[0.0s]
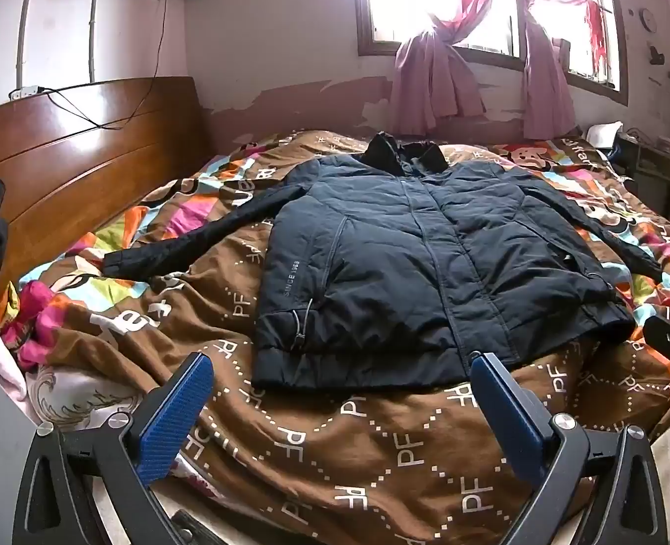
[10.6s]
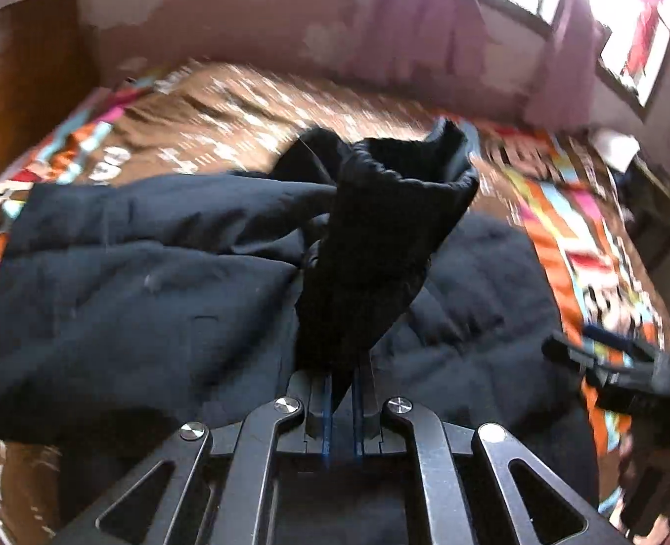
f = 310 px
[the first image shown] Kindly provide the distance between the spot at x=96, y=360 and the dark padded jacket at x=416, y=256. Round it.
0.40 m
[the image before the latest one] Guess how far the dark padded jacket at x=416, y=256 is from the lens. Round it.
0.39 m
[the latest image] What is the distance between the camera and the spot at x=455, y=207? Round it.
0.07 m
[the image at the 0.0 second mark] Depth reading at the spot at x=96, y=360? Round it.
0.23 m
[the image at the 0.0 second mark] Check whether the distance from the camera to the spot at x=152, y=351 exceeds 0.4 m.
no
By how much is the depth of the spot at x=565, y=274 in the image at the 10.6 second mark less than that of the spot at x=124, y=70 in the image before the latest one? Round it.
0.38 m
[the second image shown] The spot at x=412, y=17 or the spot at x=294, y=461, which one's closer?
the spot at x=294, y=461
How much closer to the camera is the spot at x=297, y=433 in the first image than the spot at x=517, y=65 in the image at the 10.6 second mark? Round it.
0.54 m
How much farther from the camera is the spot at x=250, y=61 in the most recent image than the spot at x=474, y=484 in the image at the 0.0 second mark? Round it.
0.62 m
